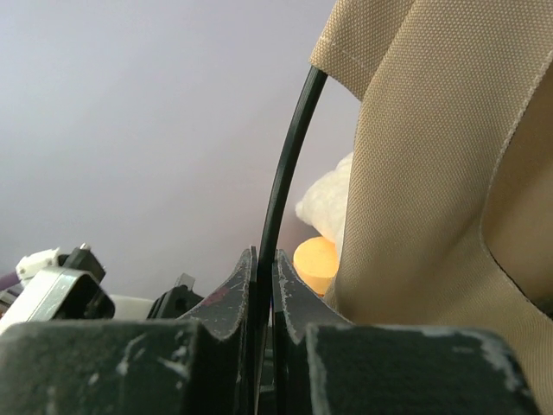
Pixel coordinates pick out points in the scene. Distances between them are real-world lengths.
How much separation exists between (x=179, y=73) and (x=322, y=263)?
0.36 meters

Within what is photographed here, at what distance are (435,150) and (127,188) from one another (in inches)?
21.24

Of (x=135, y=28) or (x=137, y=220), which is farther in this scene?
(x=137, y=220)

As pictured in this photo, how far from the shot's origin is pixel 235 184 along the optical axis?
0.61 meters

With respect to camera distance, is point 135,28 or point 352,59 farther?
point 135,28

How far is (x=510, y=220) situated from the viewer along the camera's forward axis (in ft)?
0.47

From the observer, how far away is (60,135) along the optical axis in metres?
0.50

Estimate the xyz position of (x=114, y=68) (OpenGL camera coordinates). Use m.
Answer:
(-0.234, 0.205, -0.486)

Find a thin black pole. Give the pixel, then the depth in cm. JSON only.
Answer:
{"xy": [290, 155], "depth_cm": 10.3}

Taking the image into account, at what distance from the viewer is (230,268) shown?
0.68m

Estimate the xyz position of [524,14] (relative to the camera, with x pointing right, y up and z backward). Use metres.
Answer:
(0.069, 0.054, -0.093)

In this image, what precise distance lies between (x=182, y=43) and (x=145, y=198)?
0.25 m

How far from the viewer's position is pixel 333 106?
59.0cm

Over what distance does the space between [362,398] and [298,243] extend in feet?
2.15

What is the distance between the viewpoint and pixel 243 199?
2.036 feet

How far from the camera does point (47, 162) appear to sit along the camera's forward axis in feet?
1.69

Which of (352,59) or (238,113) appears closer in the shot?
(352,59)

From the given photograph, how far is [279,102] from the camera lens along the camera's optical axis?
1.852ft
